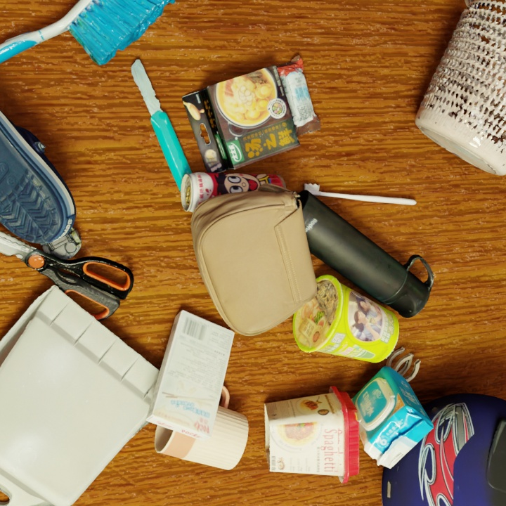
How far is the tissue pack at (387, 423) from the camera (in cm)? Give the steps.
Opposite edges: (416, 396), (364, 449)
True span across the line of sight ≈ 10.5 cm
Span in the image = √((416 − 364)² + (449 − 396)²) = 74 px
Focal length ≈ 640 px
Distance = focal length × true span / span in the image = 640 × 10.5 / 74 = 90.8 cm
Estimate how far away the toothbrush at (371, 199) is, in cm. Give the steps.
Opposite edges: (304, 187), (414, 205)
True span across the line of sight ≈ 16.3 cm
Span in the image = √((414 − 304)² + (205 − 187)²) = 111 px
Distance = focal length × true span / span in the image = 640 × 16.3 / 111 = 94.0 cm
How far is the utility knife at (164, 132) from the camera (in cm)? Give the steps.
Opposite edges: (135, 60), (182, 176)
True span across the line of sight ≈ 16.6 cm
Span in the image = √((182 − 135)² + (176 − 60)²) = 125 px
Distance = focal length × true span / span in the image = 640 × 16.6 / 125 = 85.0 cm
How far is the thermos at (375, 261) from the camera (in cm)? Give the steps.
Opposite edges: (303, 216), (429, 295)
True span across the line of sight ≈ 21.3 cm
Span in the image = √((429 − 303)² + (295 − 216)²) = 149 px
Distance = focal length × true span / span in the image = 640 × 21.3 / 149 = 91.5 cm
